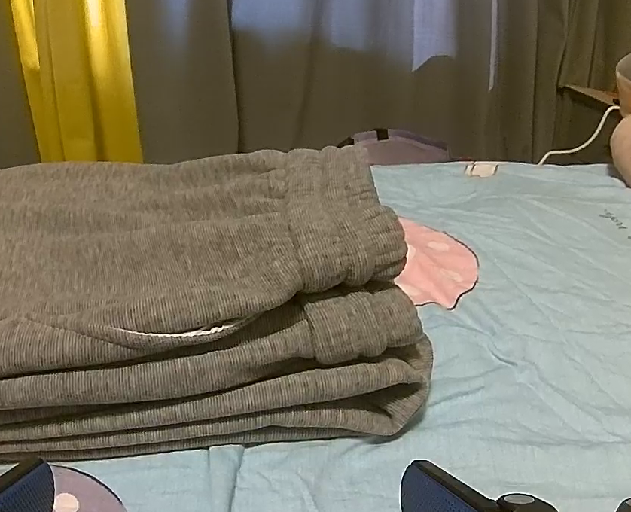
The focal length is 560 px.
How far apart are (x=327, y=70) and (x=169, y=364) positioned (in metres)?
1.14

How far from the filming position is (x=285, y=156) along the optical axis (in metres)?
0.37

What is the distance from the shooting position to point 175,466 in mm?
245

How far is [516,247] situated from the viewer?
0.46 metres

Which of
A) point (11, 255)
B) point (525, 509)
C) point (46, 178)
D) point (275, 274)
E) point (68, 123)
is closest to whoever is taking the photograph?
point (525, 509)

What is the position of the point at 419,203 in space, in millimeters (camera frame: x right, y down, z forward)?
(98, -50, 525)

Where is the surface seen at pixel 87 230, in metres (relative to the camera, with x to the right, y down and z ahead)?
(-0.141, -0.018, 0.335)

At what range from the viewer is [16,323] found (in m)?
0.23

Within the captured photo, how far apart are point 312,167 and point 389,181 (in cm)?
24.1

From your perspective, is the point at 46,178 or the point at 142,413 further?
the point at 46,178

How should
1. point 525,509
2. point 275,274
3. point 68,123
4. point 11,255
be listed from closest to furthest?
point 525,509 → point 275,274 → point 11,255 → point 68,123

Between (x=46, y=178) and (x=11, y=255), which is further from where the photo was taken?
(x=46, y=178)

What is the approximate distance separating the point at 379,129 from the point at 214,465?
3.975 feet

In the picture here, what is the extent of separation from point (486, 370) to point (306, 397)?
0.12 m

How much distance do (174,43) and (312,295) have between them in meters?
1.00

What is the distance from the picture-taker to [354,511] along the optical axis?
0.23m

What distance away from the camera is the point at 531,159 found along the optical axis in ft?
4.65

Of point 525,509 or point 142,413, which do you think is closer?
point 525,509

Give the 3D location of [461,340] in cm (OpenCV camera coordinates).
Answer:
(9.1, 5.0, 33.8)

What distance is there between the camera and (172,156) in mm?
1201

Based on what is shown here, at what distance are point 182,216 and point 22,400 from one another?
150 millimetres

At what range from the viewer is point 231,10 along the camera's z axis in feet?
3.71

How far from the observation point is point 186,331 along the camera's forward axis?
242 mm
